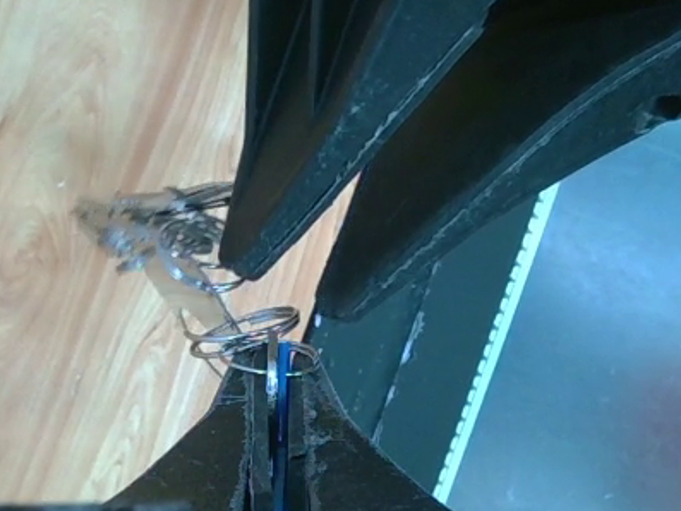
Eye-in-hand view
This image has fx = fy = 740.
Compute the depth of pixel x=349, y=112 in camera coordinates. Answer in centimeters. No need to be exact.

13

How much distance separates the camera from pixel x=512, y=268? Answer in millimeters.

494

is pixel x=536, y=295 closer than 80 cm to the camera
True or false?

true

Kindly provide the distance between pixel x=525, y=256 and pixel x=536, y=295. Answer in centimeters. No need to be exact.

3

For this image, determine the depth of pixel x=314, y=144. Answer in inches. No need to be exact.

5

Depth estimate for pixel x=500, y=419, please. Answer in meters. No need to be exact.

0.50

